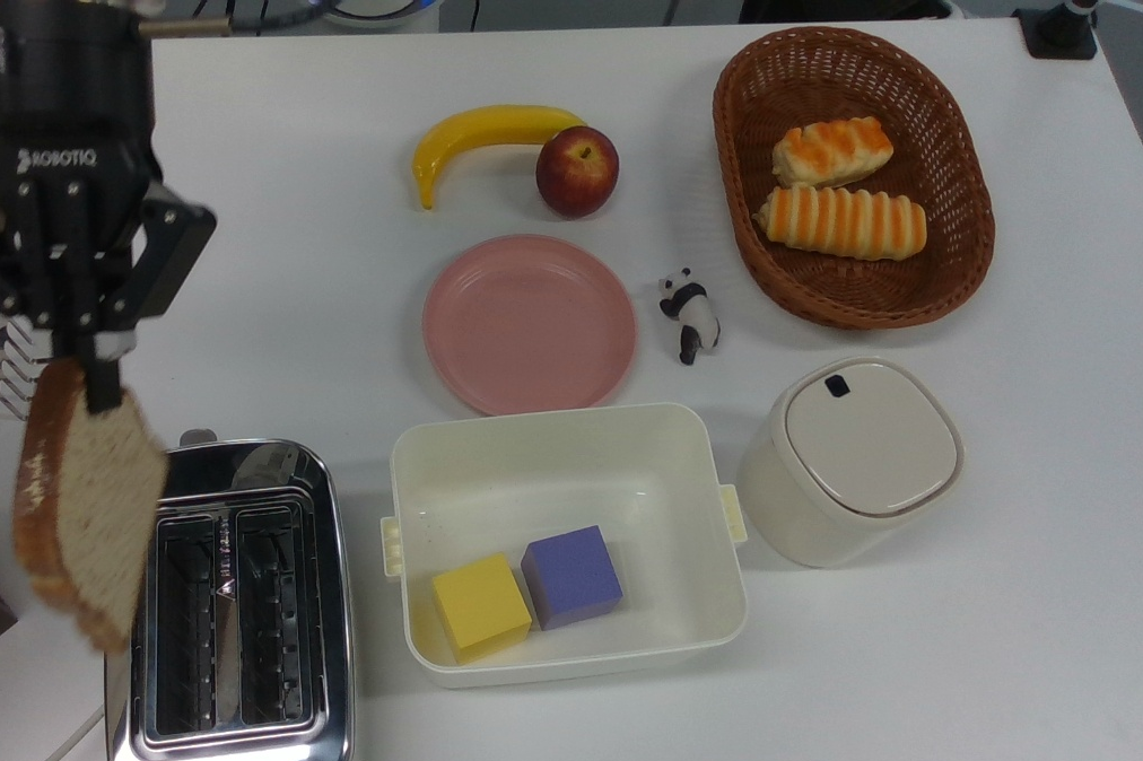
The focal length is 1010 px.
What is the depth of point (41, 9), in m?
0.405
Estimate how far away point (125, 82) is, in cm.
42.7
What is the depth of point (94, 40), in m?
0.414
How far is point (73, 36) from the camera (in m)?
0.410
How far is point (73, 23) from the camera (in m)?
0.409
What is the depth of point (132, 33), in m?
0.436
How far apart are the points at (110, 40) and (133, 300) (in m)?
0.108
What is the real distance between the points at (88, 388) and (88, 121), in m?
0.117
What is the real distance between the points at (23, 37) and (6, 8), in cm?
1.3
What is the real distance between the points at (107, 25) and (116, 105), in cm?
3.2
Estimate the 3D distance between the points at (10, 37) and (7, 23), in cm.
0.6
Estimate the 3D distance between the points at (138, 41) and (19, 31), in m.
0.049
